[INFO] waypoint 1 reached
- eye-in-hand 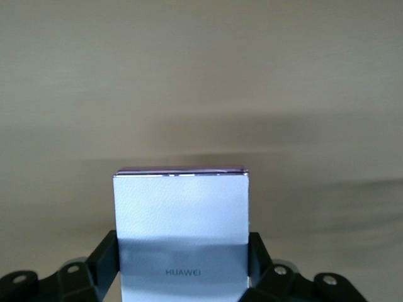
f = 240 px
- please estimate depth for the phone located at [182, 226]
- roughly 13.4 cm
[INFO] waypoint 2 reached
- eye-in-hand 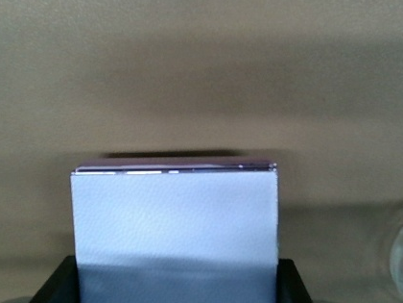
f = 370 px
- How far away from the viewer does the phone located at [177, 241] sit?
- roughly 13.4 cm
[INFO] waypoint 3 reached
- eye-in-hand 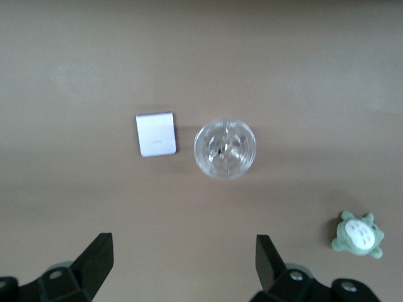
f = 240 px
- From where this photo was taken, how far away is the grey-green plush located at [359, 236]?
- roughly 51.3 cm
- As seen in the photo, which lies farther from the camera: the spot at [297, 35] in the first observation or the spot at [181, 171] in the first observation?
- the spot at [297, 35] in the first observation
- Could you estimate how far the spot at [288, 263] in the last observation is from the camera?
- roughly 55.7 cm
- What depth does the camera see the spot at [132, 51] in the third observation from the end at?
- roughly 20.9 cm
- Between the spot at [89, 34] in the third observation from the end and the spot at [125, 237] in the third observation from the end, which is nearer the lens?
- the spot at [125, 237] in the third observation from the end
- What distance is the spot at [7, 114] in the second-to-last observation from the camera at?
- roughly 14.8 cm
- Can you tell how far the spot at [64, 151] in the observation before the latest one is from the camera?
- roughly 15.4 cm
